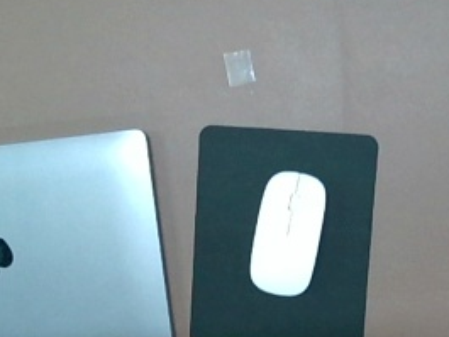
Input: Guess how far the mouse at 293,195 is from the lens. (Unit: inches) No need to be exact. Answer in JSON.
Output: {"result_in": 24}
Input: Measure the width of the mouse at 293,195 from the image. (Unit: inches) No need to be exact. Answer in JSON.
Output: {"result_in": 2}
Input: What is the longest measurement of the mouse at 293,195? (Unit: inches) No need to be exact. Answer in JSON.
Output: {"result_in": 4}
